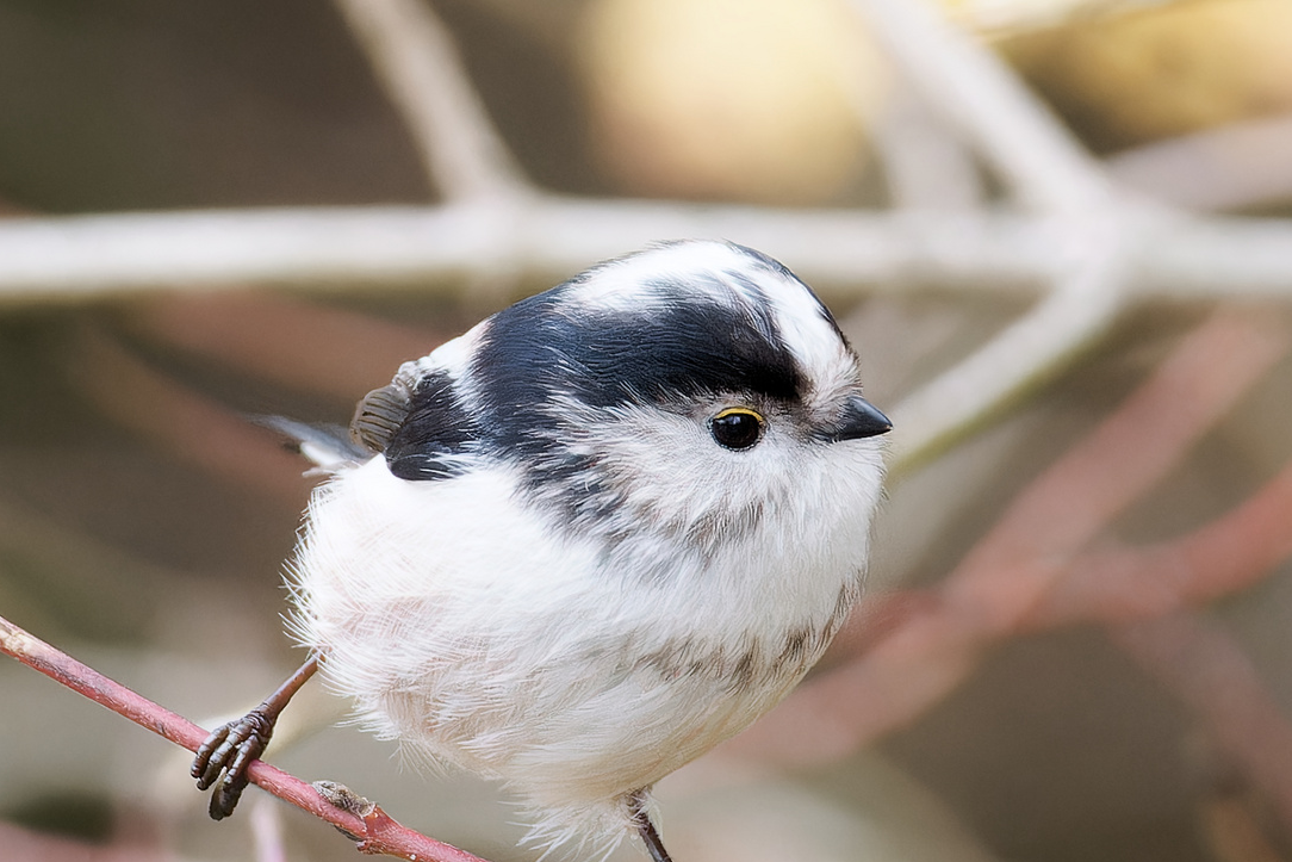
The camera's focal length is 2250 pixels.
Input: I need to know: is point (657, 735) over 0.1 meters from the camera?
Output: yes
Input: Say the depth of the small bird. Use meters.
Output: Approximately 0.191 meters.
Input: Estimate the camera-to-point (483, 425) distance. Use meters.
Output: Somewhere near 0.199 meters.
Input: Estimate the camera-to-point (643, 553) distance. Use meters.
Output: Maybe 0.190 meters.
